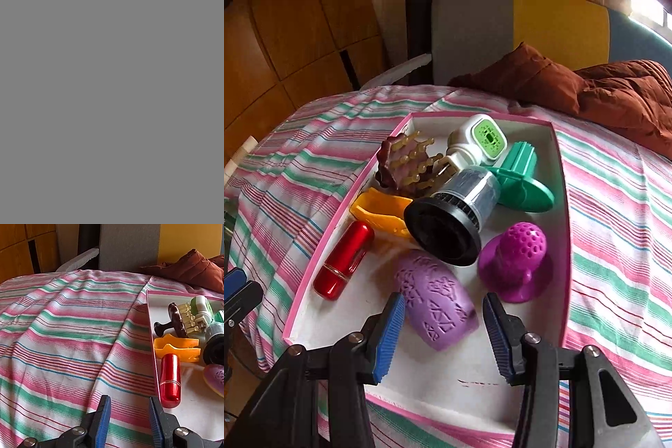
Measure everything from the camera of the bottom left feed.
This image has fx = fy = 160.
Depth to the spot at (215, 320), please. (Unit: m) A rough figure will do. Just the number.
0.26
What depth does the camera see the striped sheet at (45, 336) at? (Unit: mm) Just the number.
297
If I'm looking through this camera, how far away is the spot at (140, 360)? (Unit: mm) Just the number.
231
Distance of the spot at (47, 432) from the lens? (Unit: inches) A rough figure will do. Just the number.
6
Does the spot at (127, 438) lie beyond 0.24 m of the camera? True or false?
false
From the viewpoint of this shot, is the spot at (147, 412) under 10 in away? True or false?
true
